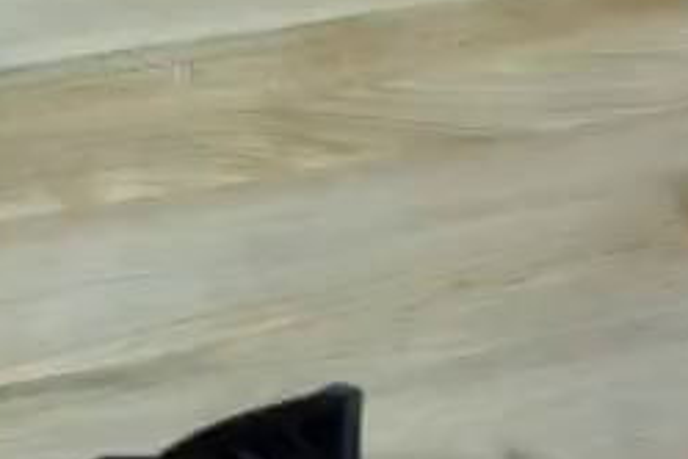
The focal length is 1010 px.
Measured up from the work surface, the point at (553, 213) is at 0.0 in.
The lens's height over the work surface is 21.3 in.
